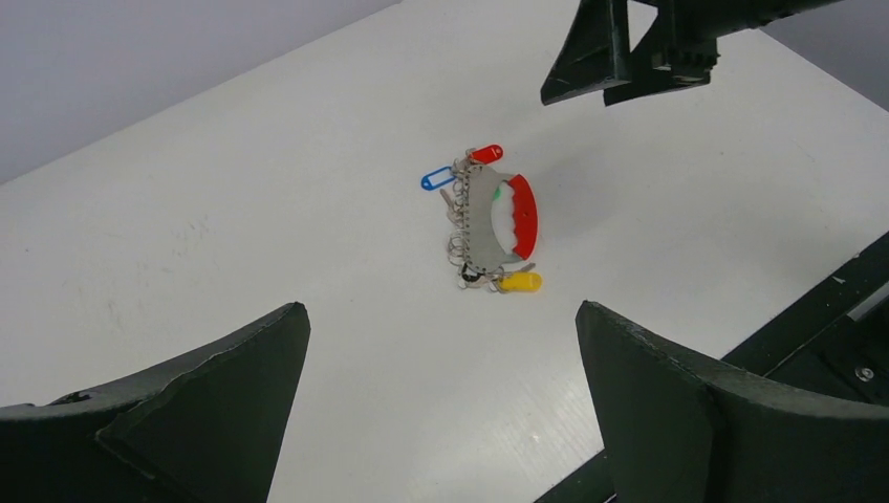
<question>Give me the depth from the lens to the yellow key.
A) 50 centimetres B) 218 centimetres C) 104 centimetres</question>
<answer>A</answer>
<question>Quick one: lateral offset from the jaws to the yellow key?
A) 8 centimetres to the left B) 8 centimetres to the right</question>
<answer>B</answer>
